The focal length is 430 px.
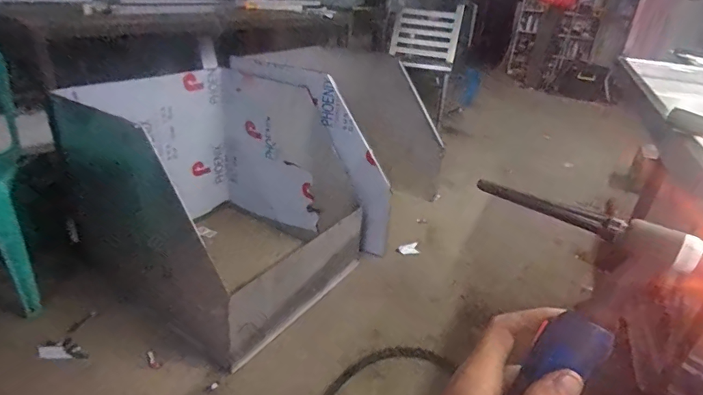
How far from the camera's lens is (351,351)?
1.264m

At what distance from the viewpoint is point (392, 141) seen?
82.66 inches

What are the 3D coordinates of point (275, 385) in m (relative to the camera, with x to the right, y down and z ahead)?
(-0.202, 0.505, 1.140)

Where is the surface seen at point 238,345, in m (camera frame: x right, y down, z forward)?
(-0.316, 0.414, 1.188)

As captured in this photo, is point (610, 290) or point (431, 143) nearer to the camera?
point (610, 290)

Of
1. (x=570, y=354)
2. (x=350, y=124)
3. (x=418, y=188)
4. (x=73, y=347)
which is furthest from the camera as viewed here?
(x=418, y=188)

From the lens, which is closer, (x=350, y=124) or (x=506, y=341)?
(x=506, y=341)

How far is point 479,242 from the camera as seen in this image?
1.905 metres

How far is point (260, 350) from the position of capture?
4.085 ft

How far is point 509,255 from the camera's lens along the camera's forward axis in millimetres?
1850

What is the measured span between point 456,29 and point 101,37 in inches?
75.00

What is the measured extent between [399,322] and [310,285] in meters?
0.395

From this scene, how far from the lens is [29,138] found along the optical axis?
6.494 feet

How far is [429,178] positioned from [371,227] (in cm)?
59.4

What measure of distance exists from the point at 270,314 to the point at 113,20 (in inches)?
51.98

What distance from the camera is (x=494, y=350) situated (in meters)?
0.276

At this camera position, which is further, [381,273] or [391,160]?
[391,160]

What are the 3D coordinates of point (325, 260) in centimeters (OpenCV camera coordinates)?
(-8.9, 21.9, 147.6)

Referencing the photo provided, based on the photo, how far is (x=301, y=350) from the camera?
1253 mm

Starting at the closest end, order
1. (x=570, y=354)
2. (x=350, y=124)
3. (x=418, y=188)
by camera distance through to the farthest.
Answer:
(x=570, y=354), (x=350, y=124), (x=418, y=188)

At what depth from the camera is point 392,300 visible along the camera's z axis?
64.03 inches

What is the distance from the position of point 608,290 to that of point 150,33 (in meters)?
2.117

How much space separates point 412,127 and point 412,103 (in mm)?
115
